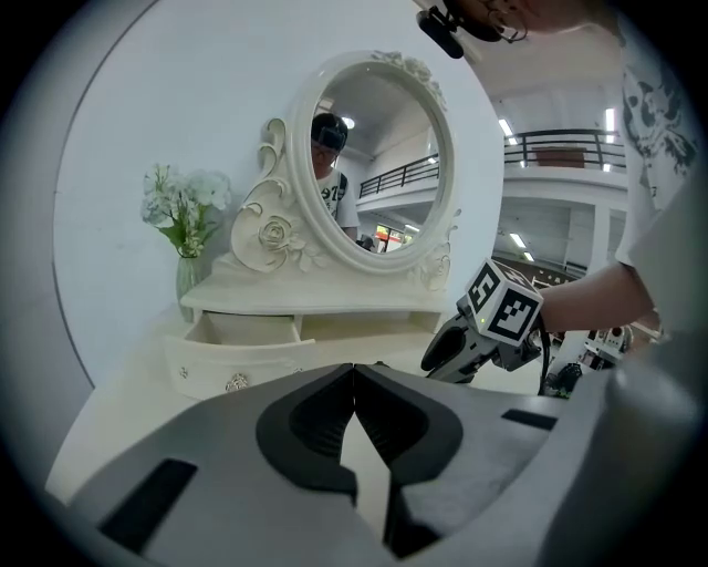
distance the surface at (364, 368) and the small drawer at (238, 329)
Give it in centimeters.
Approx. 23.3 cm.
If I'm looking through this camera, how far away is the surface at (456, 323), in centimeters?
Approx. 24.2 cm.
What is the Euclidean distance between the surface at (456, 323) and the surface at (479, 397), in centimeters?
Approx. 21.6 cm.
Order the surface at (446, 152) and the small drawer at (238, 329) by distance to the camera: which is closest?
The small drawer at (238, 329).
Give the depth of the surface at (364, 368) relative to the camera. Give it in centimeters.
Approx. 9.8 cm.
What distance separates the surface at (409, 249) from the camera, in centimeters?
Approx. 47.4 cm.
